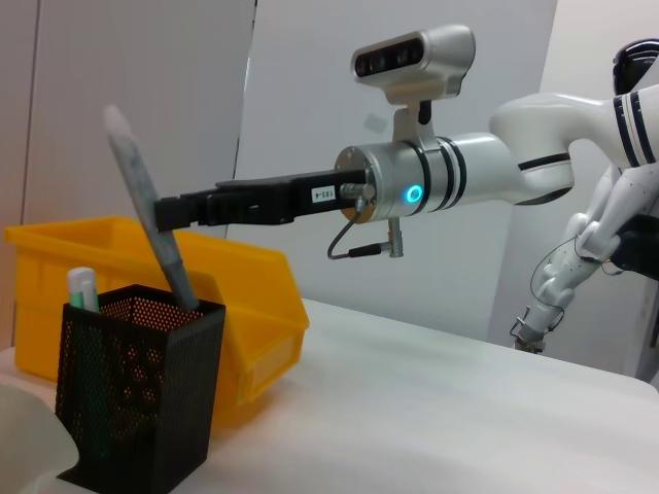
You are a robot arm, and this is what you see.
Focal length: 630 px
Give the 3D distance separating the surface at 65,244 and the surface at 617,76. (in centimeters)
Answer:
193.0 centimeters.
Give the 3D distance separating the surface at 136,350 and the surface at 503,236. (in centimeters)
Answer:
61.1 centimeters.
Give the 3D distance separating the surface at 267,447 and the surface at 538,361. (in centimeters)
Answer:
42.6 centimeters.
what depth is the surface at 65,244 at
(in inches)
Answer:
18.6 inches.
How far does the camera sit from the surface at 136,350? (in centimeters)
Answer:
35.3 centimeters.
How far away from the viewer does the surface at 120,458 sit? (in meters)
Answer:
0.366 meters.
